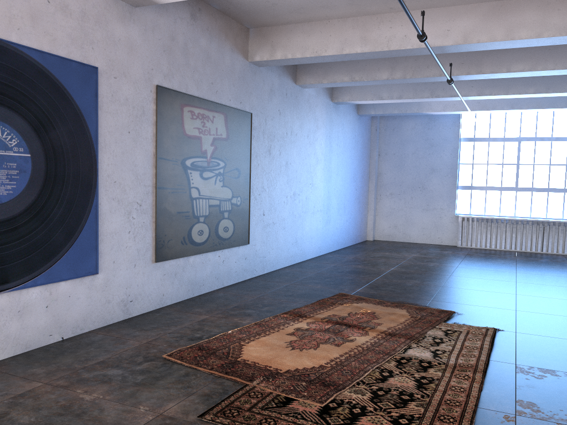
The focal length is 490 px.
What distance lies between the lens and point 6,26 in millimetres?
4073

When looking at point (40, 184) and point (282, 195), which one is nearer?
point (40, 184)

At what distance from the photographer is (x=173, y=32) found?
19.7 feet

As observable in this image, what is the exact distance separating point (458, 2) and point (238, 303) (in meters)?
4.81

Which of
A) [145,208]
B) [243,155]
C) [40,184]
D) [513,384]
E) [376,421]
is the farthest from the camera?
[243,155]

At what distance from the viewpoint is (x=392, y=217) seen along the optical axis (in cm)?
1438

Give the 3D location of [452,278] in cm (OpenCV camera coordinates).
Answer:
(262, 98, 866)

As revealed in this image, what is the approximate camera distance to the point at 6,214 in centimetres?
416

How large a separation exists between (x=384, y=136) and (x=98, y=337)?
11.1m

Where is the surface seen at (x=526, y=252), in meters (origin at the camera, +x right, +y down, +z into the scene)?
(5.80, 0.75, 12.77)

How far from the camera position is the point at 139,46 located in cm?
549

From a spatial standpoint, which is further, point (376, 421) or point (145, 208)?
point (145, 208)

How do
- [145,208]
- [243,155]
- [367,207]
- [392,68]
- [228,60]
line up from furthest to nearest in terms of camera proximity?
[367,207]
[392,68]
[243,155]
[228,60]
[145,208]

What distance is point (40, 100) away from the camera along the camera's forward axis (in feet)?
14.4

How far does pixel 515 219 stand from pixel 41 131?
11575 mm

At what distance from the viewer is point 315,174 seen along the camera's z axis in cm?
1048

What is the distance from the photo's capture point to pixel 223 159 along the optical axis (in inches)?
282

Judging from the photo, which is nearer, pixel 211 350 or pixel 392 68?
pixel 211 350

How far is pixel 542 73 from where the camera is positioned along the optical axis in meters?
7.84

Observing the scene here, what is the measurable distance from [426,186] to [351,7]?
8.10 metres

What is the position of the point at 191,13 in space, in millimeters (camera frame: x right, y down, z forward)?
(-1451, -2700, 6311)

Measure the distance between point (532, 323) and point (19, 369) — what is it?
5394 mm

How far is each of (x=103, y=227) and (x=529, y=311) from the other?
17.6ft
